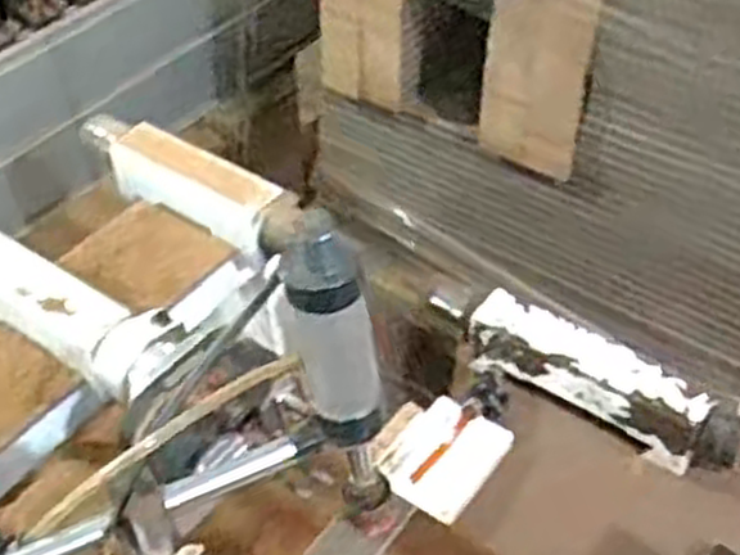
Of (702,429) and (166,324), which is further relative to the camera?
(166,324)

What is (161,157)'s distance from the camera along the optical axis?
3.390ft

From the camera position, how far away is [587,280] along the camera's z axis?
1305 mm

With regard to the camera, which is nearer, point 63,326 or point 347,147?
point 63,326

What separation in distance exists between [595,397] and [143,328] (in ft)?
1.260

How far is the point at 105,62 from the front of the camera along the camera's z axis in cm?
146.5

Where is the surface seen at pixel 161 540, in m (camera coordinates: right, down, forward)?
(-0.121, 0.153, 0.598)

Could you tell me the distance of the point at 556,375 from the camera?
0.832 meters

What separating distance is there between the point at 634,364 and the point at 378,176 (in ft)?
2.296

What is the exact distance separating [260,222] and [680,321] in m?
0.577

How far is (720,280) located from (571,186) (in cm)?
20.8

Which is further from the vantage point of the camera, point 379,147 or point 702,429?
point 379,147

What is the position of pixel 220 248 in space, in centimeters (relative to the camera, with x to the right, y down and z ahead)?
(-15.2, -2.9, 104.4)

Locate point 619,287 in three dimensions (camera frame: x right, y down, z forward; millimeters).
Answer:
(312, 12, 1286)

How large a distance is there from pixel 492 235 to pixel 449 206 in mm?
74

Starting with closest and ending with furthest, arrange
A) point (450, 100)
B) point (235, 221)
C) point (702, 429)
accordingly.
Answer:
point (702, 429)
point (235, 221)
point (450, 100)

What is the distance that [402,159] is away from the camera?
1403 millimetres

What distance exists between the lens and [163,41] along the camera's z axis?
5.025 ft

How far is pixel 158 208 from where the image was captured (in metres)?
1.088

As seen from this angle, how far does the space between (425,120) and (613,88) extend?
0.264 m

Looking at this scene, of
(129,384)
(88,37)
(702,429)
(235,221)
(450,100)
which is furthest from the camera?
(88,37)

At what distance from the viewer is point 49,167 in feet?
4.899

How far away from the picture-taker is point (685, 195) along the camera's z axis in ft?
3.887
